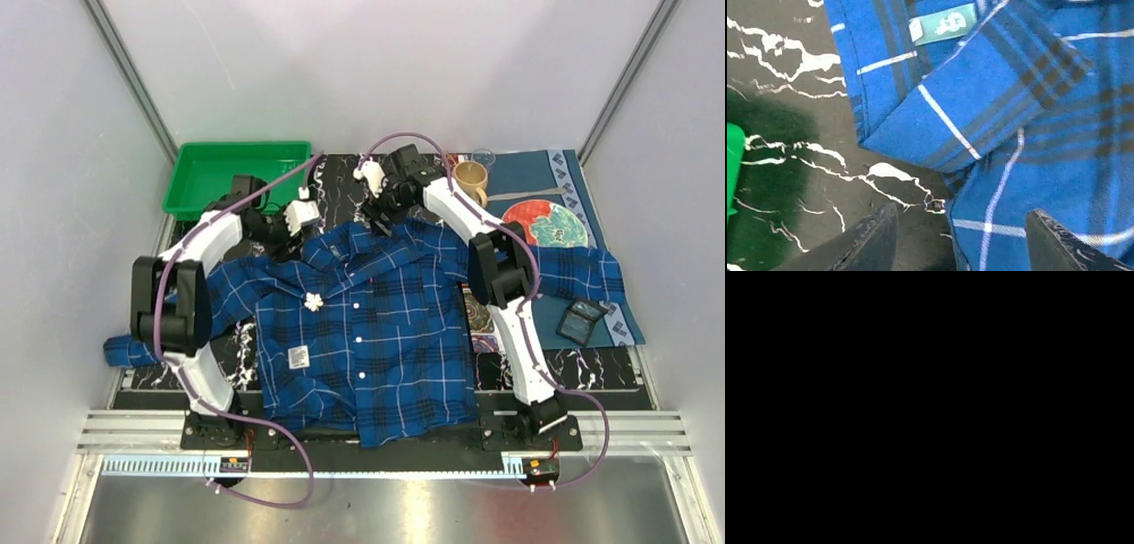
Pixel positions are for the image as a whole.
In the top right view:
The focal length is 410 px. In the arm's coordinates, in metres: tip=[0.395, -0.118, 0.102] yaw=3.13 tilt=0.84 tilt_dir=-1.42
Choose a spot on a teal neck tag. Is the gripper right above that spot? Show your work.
Teal neck tag: at (945, 24)
Going straight down, the gripper lands at: (979, 198)
Gap right in the image ≈ -0.024 m
Gap up in the image ≈ 0.092 m
Image right, in the arm's axes = (cos(yaw), sin(yaw)) = (cos(3.13), sin(3.13)) = (-1.000, 0.012)
Image up, in the arm's axes = (-sin(yaw), cos(yaw)) = (-0.012, -1.000)
Move = gap right × image right + gap up × image up = -0.024 × (-1.000, 0.012) + 0.092 × (-0.012, -1.000) = (0.023, -0.092) m
New position = tip + move = (0.395, -0.118) + (0.023, -0.092) = (0.418, -0.210) m
Distance to move = √(0.023² + (-0.092)²) = 0.095 m
Lined up (within 0.02 m)? 0.095 ≥ 0.02, so no
